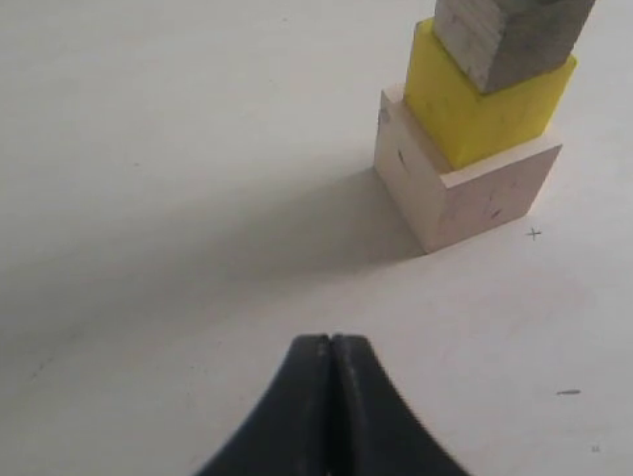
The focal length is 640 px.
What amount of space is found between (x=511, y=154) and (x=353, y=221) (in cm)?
11.7

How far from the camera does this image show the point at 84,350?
0.39 metres

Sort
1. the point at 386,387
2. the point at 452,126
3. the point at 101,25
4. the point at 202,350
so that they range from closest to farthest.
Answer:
the point at 386,387, the point at 452,126, the point at 202,350, the point at 101,25

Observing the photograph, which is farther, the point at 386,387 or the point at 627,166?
the point at 627,166

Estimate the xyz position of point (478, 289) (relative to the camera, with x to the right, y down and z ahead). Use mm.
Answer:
(103, 33, 410)

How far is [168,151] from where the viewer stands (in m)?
0.47

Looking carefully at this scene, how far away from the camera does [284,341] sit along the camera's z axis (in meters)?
0.39

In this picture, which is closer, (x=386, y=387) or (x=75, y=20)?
(x=386, y=387)

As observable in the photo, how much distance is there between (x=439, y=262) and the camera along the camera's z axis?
0.42m

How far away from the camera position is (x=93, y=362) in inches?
15.22

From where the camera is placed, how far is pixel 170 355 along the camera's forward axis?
1.274ft

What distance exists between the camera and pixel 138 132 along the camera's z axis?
47.5 cm

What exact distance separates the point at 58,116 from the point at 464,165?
30.4cm

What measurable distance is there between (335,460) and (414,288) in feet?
1.03

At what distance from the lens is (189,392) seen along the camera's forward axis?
378 mm

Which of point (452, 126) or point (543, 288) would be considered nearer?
point (452, 126)

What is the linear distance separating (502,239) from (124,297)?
24.6 centimetres

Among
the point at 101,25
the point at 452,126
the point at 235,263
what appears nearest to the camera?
the point at 452,126

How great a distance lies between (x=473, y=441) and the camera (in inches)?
14.32

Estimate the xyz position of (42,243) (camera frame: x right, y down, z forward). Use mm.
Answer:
(-178, 4, 427)

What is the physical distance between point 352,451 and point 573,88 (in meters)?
0.48

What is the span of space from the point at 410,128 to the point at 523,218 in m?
0.12

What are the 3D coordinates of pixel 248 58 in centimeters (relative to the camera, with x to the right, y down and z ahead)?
(-5.4, -14.3, 51.4)
